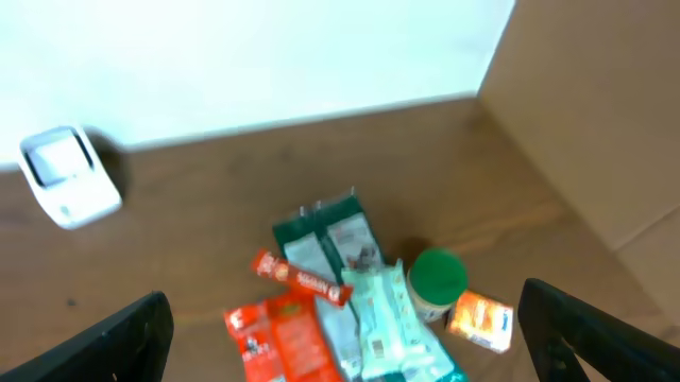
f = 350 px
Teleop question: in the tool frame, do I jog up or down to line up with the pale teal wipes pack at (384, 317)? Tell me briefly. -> It's down.
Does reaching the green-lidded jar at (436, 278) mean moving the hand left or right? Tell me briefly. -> Hmm, right.
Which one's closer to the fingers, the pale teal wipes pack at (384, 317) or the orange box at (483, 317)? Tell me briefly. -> The closer one is the pale teal wipes pack.
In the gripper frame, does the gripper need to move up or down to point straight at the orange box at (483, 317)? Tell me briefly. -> Go down.
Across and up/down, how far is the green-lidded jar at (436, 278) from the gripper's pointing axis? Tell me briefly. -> It's 11.8 cm to the right and 19.8 cm down.
